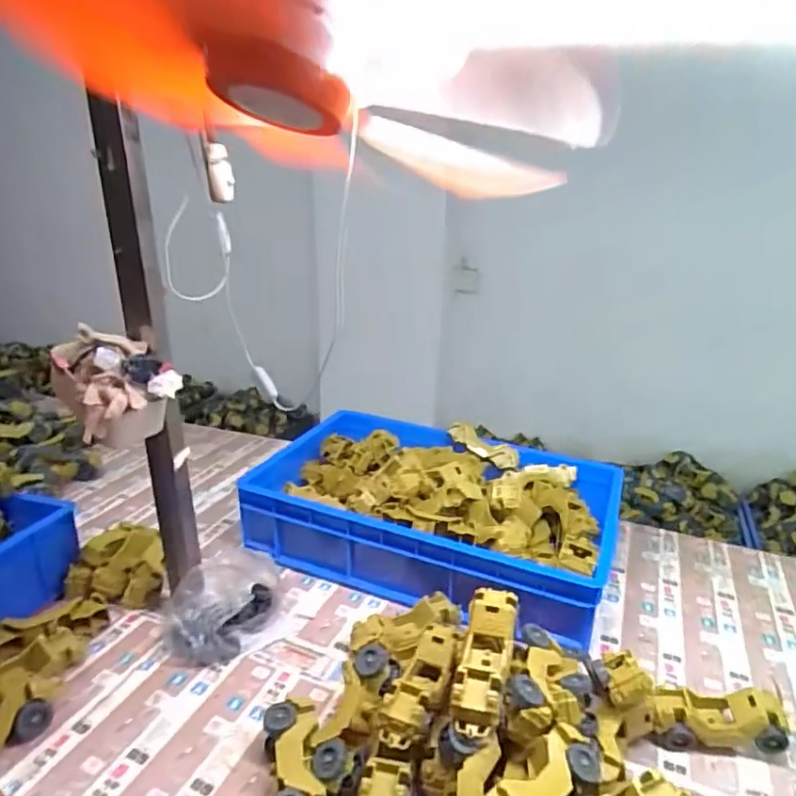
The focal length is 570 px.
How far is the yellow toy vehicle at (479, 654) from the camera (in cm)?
66.6
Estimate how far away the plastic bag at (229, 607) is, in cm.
86.3
